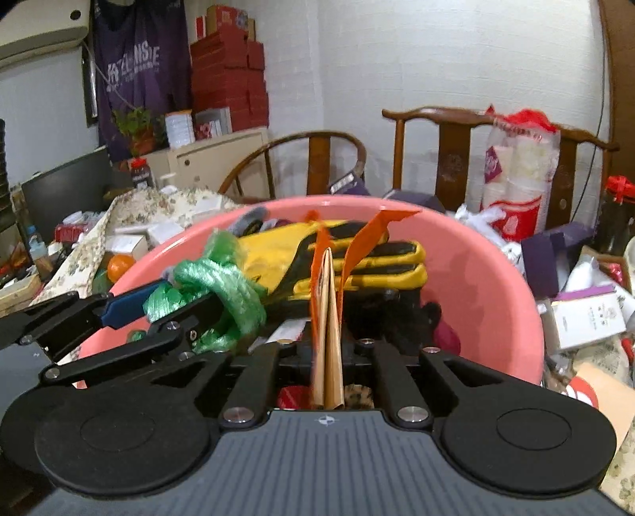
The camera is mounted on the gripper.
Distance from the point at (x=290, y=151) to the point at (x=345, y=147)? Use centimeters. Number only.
32.8

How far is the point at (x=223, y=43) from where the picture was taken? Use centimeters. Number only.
107.4

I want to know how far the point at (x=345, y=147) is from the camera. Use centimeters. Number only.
134.6

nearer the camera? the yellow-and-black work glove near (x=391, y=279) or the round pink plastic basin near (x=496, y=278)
yellow-and-black work glove

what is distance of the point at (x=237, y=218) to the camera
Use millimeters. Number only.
335

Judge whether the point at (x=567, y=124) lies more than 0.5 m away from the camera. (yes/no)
yes

